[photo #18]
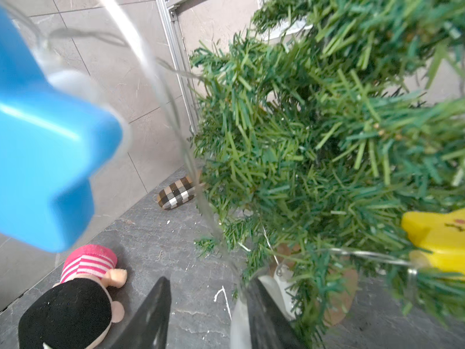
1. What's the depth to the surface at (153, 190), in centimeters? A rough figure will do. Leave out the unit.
56
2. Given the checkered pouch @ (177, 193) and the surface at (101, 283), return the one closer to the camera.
surface at (101, 283)
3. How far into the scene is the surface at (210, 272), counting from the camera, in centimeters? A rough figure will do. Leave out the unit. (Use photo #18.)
34
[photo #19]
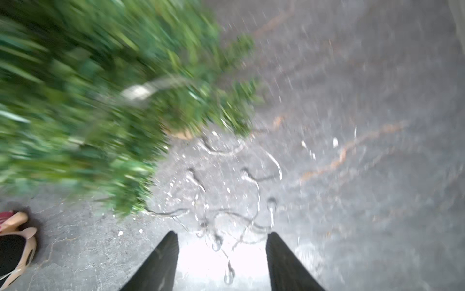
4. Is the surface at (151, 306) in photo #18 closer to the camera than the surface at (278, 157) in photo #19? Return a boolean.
true
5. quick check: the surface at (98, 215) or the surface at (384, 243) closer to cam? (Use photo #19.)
surface at (384, 243)
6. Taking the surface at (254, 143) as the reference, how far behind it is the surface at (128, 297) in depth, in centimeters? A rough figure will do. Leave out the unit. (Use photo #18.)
20
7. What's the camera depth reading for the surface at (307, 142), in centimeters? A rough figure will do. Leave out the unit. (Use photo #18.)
13
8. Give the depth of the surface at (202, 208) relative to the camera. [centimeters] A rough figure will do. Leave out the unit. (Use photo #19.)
31
